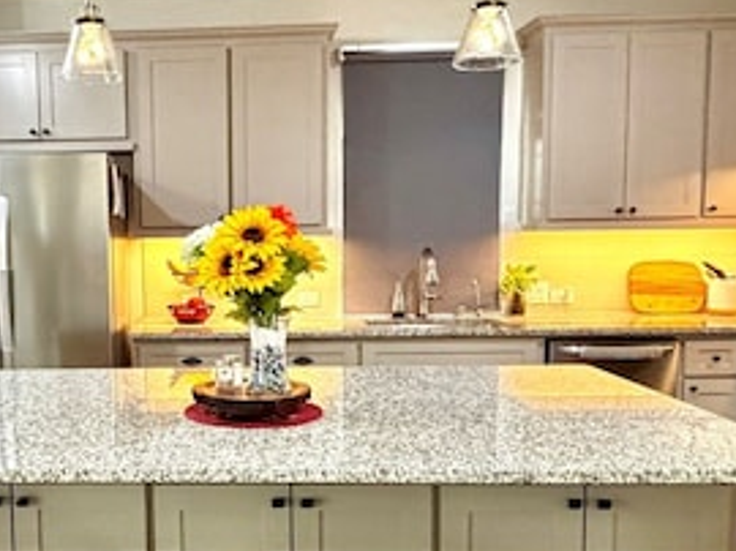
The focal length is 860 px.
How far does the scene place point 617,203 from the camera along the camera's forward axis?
4562 mm

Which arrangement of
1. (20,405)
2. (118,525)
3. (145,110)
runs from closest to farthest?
(118,525) → (20,405) → (145,110)

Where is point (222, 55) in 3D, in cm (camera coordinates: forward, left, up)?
(428, 75, 110)

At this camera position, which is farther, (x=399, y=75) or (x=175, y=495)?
(x=399, y=75)

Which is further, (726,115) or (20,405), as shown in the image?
(726,115)

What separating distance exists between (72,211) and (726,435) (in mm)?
2746

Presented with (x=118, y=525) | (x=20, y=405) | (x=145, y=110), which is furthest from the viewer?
(x=145, y=110)

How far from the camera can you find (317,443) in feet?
6.53

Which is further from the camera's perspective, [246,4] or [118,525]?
[246,4]

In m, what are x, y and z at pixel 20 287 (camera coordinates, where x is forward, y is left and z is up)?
(3.73, 1.61, -0.05)

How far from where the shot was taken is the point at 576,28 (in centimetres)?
448

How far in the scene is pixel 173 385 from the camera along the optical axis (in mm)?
2695

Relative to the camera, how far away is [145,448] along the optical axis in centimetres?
189

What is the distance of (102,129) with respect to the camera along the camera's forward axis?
13.8ft

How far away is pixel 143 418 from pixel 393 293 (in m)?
2.66

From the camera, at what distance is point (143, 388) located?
262 cm

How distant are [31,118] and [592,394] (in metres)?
3.01

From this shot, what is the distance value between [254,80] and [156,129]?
0.55 meters

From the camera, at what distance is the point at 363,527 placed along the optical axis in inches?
80.6

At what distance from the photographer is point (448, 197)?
4.80m

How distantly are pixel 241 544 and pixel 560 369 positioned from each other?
1452 millimetres

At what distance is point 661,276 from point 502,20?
273cm

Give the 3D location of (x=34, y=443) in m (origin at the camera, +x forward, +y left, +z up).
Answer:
(1.90, 0.79, -0.40)
